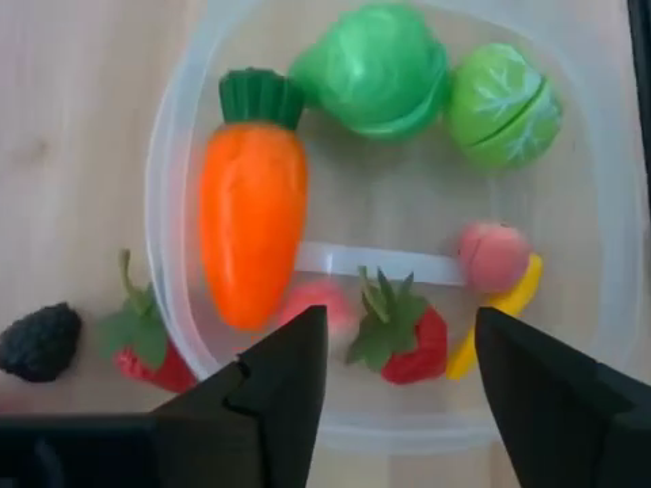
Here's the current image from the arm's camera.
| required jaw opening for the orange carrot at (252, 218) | 3.6 cm |
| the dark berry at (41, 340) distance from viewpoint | 14.4 cm |
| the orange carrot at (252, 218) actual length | 8.9 cm |
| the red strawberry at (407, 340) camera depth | 15.5 cm |
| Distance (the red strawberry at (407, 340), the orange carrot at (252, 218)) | 6.7 cm |
